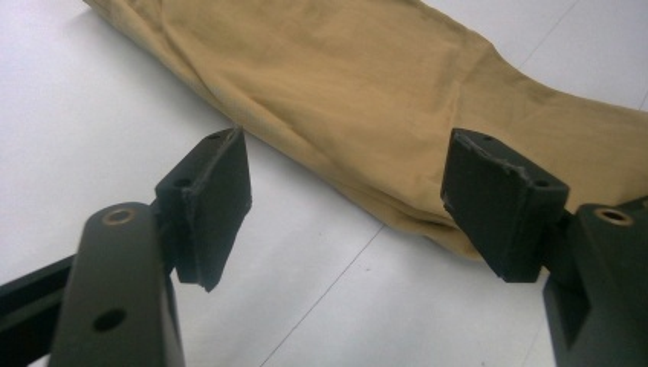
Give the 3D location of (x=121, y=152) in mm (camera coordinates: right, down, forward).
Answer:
(-106, -17, 172)

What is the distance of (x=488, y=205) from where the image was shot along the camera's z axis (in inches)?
3.52

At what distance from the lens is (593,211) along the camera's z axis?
0.233 ft

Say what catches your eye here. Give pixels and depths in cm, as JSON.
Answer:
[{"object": "cloth", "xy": [367, 92], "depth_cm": 20.7}]

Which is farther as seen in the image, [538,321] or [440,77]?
[440,77]

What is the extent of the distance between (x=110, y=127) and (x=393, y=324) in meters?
0.178

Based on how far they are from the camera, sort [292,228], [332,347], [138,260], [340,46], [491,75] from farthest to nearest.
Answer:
[491,75]
[340,46]
[292,228]
[332,347]
[138,260]

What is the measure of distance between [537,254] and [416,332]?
93mm

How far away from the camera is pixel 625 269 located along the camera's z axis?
57 mm

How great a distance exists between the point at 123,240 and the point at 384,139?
148 mm

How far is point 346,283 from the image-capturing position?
0.532ft

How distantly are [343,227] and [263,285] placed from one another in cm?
5.0

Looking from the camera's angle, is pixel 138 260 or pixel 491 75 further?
pixel 491 75

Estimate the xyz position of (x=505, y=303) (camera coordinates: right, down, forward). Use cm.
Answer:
(9.5, 6.3, 17.2)

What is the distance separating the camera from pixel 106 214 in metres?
0.075

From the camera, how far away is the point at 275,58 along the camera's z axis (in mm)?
200

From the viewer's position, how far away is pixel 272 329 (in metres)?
0.147

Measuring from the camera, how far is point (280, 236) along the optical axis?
0.549ft
